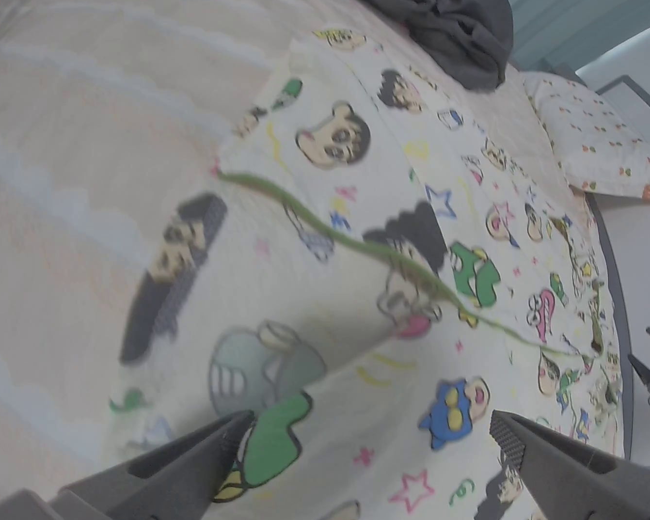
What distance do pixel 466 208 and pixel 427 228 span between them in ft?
0.177

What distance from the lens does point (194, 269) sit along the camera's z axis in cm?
9.6

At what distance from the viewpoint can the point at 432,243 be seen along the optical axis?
129 mm

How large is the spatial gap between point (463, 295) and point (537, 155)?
429mm

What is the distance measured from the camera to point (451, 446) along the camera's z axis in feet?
0.333

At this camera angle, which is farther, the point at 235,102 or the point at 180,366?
the point at 235,102

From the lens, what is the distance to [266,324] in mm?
100

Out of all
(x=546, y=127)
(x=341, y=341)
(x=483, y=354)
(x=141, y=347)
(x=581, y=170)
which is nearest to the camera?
(x=141, y=347)

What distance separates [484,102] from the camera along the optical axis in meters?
0.326

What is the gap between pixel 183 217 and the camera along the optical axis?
0.102 meters

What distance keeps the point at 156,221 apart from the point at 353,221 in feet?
0.291

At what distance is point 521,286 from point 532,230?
7.9 centimetres

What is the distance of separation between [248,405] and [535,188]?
1.224ft

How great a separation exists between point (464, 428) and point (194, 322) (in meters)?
0.148

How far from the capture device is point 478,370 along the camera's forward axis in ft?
0.409

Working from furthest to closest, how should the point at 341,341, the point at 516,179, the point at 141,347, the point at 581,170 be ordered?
1. the point at 581,170
2. the point at 516,179
3. the point at 341,341
4. the point at 141,347

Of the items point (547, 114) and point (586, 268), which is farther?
point (547, 114)

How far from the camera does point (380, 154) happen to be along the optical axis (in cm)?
13.6

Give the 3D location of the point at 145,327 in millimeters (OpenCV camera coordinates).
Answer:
(-68, 23, 83)

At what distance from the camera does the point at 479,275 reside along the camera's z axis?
14.8 cm

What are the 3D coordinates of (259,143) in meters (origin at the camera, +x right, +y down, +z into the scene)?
(-0.035, -0.060, 0.126)

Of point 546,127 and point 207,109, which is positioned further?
point 546,127

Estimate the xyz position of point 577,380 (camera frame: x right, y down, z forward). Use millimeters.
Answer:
(268, 124, 165)
